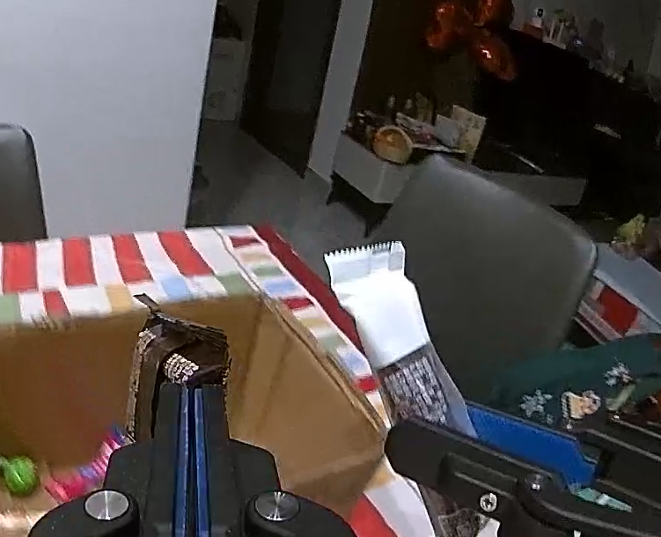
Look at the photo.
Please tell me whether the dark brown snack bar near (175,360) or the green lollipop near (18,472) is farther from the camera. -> the green lollipop
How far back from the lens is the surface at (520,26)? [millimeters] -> ~2894 mm
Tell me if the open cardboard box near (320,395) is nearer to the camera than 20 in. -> yep
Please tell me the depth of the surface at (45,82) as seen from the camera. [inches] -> ~45.4 in
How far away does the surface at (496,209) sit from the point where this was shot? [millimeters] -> ~858 mm
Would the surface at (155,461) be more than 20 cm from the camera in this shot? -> nope
